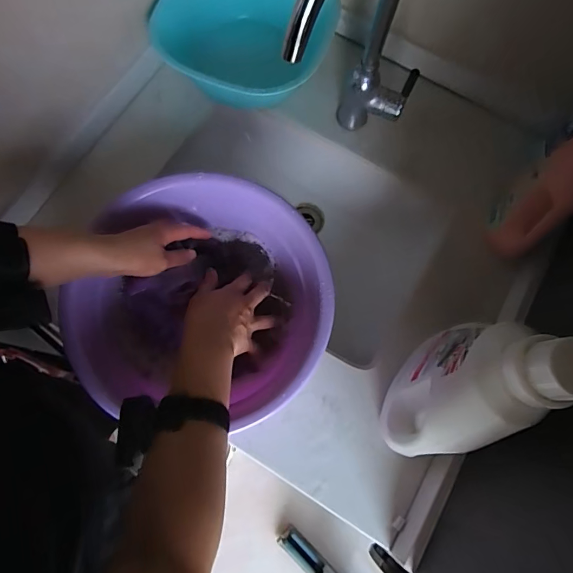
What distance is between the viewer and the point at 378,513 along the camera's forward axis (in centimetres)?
54.3

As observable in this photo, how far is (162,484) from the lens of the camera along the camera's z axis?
326 millimetres

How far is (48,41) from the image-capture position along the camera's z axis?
52.0 centimetres

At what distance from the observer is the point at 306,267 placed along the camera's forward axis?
552 mm

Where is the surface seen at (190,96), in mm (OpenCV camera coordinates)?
(-168, -332, 713)

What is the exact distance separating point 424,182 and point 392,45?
0.240 metres

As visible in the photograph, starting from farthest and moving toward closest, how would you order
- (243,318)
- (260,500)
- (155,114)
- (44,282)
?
(260,500), (155,114), (243,318), (44,282)

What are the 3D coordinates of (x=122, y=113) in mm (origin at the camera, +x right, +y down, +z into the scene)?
(-280, -293, 686)

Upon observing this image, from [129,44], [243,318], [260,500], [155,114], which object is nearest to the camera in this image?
[243,318]

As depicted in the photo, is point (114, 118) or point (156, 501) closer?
point (156, 501)

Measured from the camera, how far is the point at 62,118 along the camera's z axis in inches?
22.17

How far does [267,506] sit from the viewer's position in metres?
1.261

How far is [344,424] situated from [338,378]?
6.2 centimetres

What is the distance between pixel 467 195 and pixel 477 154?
0.233 feet

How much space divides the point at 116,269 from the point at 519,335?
0.411 metres

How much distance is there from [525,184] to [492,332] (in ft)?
0.900

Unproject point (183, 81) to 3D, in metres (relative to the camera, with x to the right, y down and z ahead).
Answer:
(-0.178, -0.352, 0.699)

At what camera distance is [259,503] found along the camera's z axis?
49.90 inches

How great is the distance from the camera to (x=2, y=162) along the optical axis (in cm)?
53.5

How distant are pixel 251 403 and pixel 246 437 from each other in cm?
9.2

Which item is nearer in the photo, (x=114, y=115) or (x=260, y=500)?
(x=114, y=115)

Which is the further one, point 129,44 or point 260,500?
point 260,500

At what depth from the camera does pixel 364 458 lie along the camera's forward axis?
56.2cm
